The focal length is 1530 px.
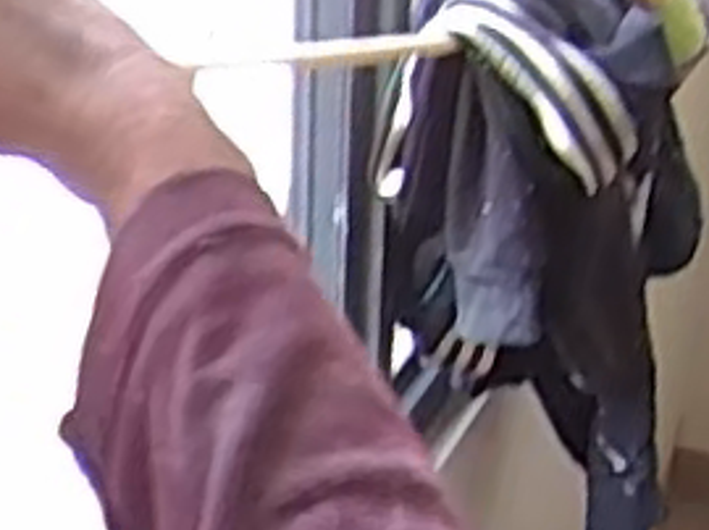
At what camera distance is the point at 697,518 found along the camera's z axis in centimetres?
230.5

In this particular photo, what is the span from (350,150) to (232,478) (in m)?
0.614

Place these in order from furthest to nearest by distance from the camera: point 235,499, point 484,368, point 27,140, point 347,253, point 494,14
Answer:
1. point 484,368
2. point 347,253
3. point 494,14
4. point 27,140
5. point 235,499

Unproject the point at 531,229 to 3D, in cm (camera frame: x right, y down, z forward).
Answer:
(10.4, -2.1, 90.3)

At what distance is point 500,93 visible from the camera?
88.2cm

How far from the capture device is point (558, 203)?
35.25 inches

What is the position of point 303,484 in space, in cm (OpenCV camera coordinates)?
(-1.1, 4.7, 32.7)

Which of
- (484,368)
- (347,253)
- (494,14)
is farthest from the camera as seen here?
(484,368)

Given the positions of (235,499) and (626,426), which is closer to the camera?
(235,499)

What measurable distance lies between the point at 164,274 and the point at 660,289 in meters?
2.084

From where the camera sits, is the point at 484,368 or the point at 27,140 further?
the point at 484,368

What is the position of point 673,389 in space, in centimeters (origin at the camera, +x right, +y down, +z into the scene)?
(48.6, 19.0, 231.9)

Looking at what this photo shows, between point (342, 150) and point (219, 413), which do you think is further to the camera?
point (342, 150)

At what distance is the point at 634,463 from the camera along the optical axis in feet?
3.736

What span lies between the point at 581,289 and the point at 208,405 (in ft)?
2.395

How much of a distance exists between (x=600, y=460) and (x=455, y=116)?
374 millimetres

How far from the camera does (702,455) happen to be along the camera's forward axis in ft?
7.453

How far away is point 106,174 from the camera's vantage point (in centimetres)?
35.8

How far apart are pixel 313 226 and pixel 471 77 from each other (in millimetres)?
145

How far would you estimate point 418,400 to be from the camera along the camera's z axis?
3.666 feet

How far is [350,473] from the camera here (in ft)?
1.074

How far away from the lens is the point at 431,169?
36.06 inches
